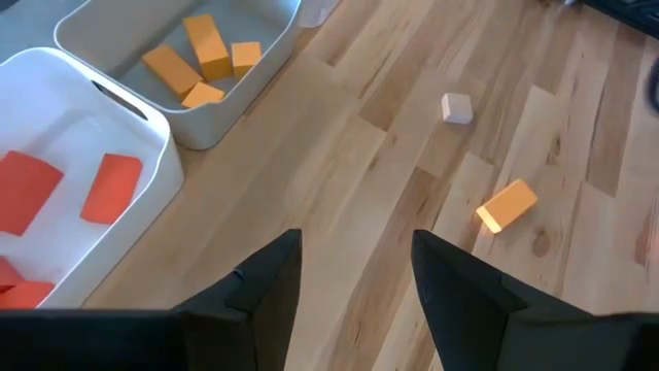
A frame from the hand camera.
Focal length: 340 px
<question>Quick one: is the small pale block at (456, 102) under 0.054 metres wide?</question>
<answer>yes</answer>
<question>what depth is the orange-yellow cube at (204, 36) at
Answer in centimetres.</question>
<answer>34.0 centimetres</answer>
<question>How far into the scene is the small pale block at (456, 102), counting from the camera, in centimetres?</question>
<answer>37.7 centimetres</answer>
